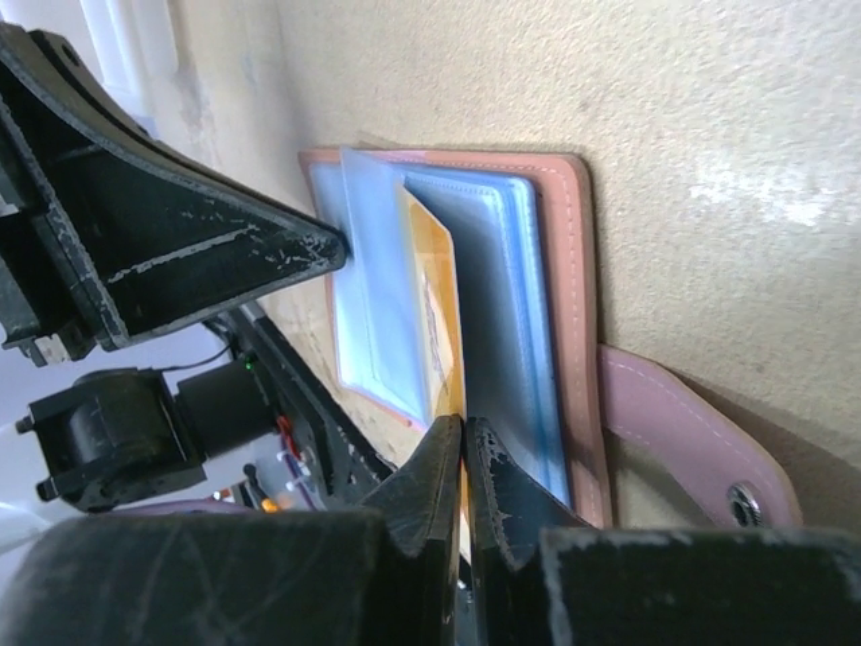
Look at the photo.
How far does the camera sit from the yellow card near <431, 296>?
15.6 cm
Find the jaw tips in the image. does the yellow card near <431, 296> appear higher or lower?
higher
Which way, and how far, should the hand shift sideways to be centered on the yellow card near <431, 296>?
left by 0.9 cm
